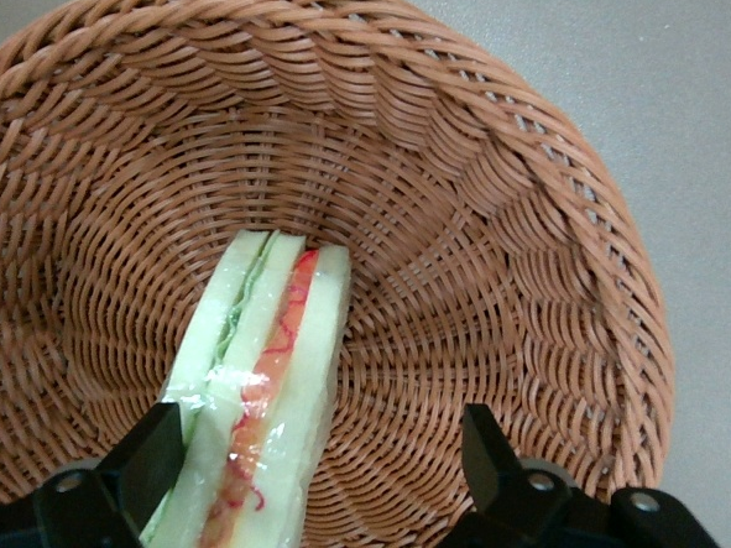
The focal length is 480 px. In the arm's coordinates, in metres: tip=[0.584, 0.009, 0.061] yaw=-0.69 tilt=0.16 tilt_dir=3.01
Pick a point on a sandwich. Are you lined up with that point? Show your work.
Sandwich: at (266, 376)
Where the gripper would land: (326, 411)
Error right in the picture ≈ -0.017 m
Error up in the picture ≈ 0.017 m
Picture right, in the arm's axes = (cos(yaw), sin(yaw)) = (cos(-0.69), sin(-0.69)) = (0.771, -0.637)
Picture up, in the arm's axes = (-sin(yaw), cos(yaw)) = (0.637, 0.771)
Move = error right * picture right + error up * picture up = -0.017 * (0.771, -0.637) + 0.017 * (0.637, 0.771) = (-0.002, 0.024) m
Target = tip + move = (0.584, 0.009) + (-0.002, 0.024) = (0.582, 0.033) m
Length of the move = sqrt((-0.002)^2 + 0.024^2) = 0.024 m
Lined up (within 0.02 m)? 0.024 >= 0.02, so no
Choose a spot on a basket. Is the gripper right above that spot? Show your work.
Basket: at (483, 202)
Where the gripper would land: (326, 411)
Error right in the picture ≈ 0.053 m
Error up in the picture ≈ 0.066 m
Picture right, in the arm's axes = (cos(yaw), sin(yaw)) = (cos(-0.69), sin(-0.69)) = (0.771, -0.637)
Picture up, in the arm's axes = (-sin(yaw), cos(yaw)) = (0.637, 0.771)
Move = error right * picture right + error up * picture up = 0.053 * (0.771, -0.637) + 0.066 * (0.637, 0.771) = (0.083, 0.017) m
Target = tip + move = (0.584, 0.009) + (0.083, 0.017) = (0.667, 0.026) m
Length of the move = sqrt(0.083^2 + 0.017^2) = 0.085 m
Lined up (within 0.02 m)? 0.085 >= 0.02, so no
